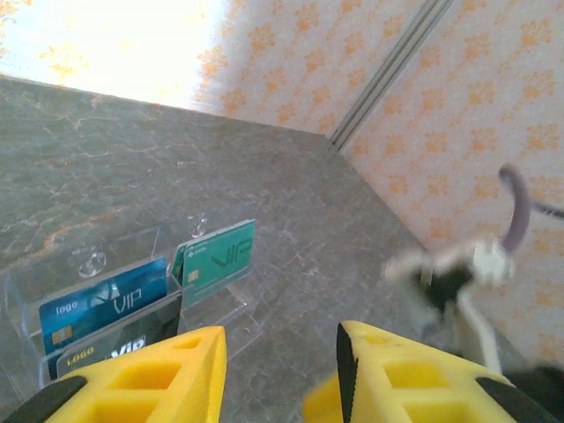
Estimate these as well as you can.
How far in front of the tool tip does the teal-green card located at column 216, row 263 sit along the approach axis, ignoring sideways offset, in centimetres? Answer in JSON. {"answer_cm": 18.3}
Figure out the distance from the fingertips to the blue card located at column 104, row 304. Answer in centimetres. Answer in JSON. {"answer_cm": 17.1}
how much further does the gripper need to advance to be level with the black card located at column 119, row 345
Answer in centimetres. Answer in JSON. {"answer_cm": 9.4}
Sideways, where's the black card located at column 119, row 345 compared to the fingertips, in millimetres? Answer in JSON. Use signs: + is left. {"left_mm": 106}
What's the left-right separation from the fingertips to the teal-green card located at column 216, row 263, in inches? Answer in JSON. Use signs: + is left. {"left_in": 2.3}
